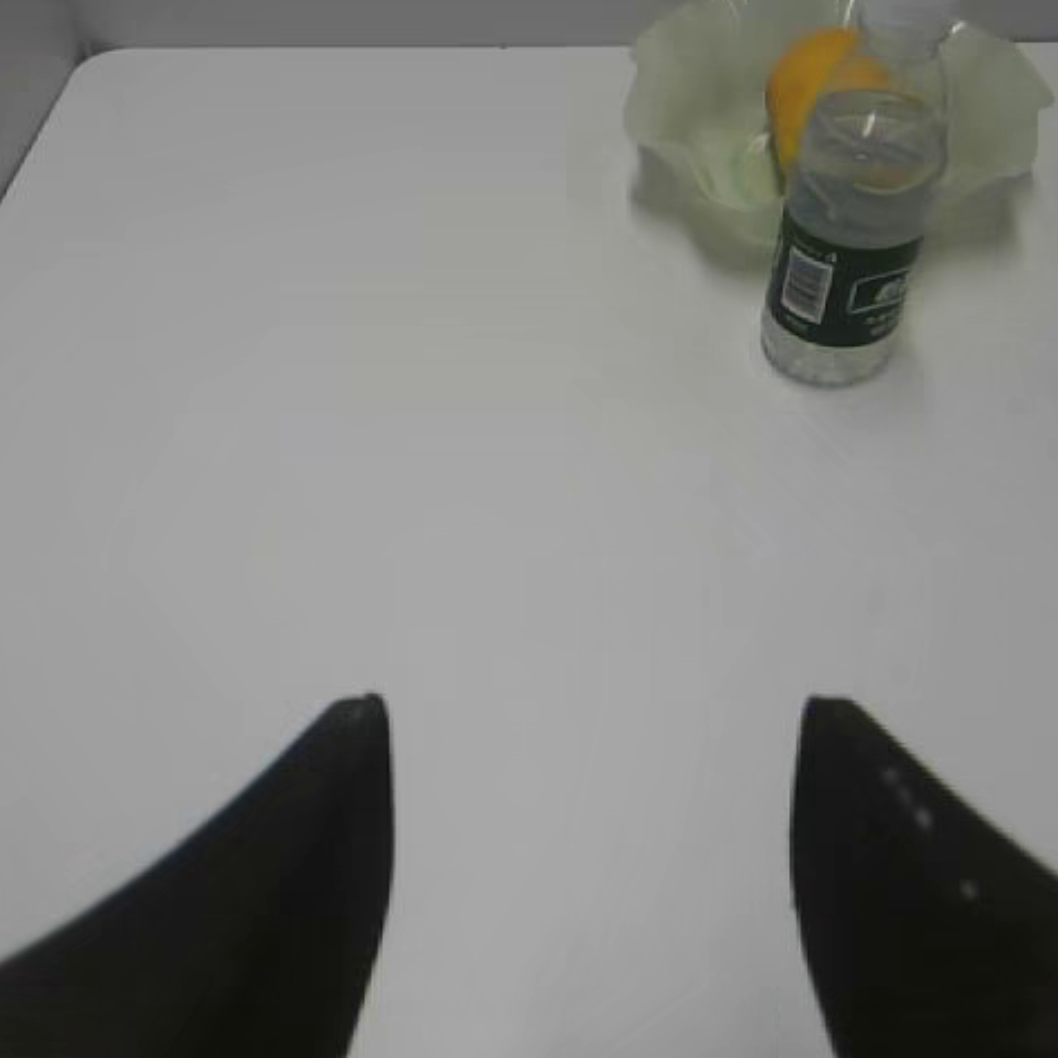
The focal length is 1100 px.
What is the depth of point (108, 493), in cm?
44.7
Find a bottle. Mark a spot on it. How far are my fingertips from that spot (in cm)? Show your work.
Where the fingertips would meet: at (590, 808), depth ≈ 12.0 cm
Bottle: at (871, 162), depth ≈ 40.8 cm
Forward = object depth - fingertip depth = 40.8 - 12.0 = 28.8 cm
Right of the fingertips ≈ 11.0 cm
Down from the fingertips ≈ -15.4 cm
Distance = sqrt(forward^2 + right^2 + down^2) = sqrt(28.8^2 + 11.0^2 + (-15.4)^2) = 34.5 cm
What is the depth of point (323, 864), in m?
0.093
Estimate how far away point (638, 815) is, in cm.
35.5
